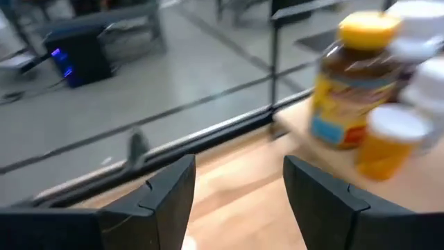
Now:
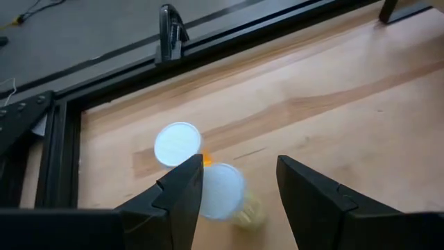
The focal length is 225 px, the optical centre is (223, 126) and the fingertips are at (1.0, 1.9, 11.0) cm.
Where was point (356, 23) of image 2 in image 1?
[256, 139]
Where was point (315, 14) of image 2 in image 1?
[231, 134]
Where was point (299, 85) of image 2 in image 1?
[224, 181]
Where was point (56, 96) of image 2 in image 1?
[37, 202]
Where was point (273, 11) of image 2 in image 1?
[206, 132]
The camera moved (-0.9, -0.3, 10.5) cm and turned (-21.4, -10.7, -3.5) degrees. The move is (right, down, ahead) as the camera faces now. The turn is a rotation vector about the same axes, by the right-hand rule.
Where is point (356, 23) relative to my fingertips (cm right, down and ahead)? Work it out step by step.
Match in image 1: (256, 139)
Lens distortion: small
With the camera's turn undone = (256, 139) rotated by (21.4, 10.7, 3.5) degrees = (306, 54)
Disparity in x = 306 - 356 = -50 px
Pixels from centre = 306 - 223 = 83 px
Depth = (focal length · move right - pixels from centre · move ahead) / disparity = (225 · (-0.9) - 83 · 10.5) / (-50) = (-202.5 - 871.5) / (-50) = -1074 / (-50) = 21.5 cm
Right of the camera ≈ 13.0 cm
Down from the camera ≈ -9.9 cm
Offset = (right, down, depth) - fingertips = (13.0, -9.9, 21.5) - (1.0, 1.9, 11.0) = (12.0, -11.8, 10.5) cm
Between the fingers? no
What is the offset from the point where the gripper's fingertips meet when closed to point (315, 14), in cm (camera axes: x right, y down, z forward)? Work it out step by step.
Match in image 1: (231, 134)
Lens distortion: small
With the camera's turn undone = (231, 134) rotated by (21.4, 10.7, 3.5) degrees = (278, 48)
Disparity in x = 278 - 315 = -37 px
Pixels from centre = 278 - 223 = 55 px
Depth = (focal length · move right - pixels from centre · move ahead) / disparity = (225 · (-0.9) - 55 · 10.5) / (-37) = (-202.5 - 577.5) / (-37) = -780 / (-37) = 21.1 cm
Right of the camera = (x - centre x) · depth / focal length = (315 - 223) · 21.1 / 225 = 8.6 cm
Down from the camera = (y - centre y) · depth / focal length = (14 - 126) · 21.1 / 225 = -10.5 cm
Offset = (right, down, depth) - fingertips = (8.6, -10.5, 21.1) - (1.0, 1.9, 11.0) = (7.6, -12.4, 10.1) cm
Between the fingers? no
